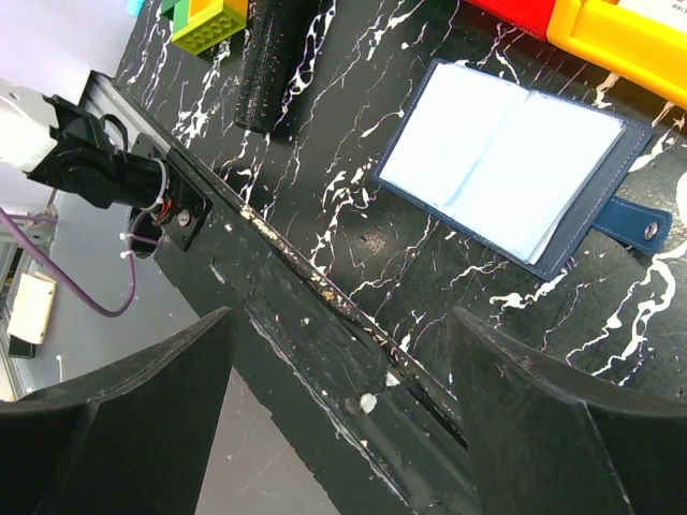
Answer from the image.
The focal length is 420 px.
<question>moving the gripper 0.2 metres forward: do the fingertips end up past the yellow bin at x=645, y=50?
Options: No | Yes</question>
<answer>Yes</answer>
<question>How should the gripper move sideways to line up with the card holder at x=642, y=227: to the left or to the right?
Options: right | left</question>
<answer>right</answer>
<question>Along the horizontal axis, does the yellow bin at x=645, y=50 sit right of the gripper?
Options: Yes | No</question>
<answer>Yes</answer>
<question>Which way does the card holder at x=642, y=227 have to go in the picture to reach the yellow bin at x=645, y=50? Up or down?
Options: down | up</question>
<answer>up</answer>
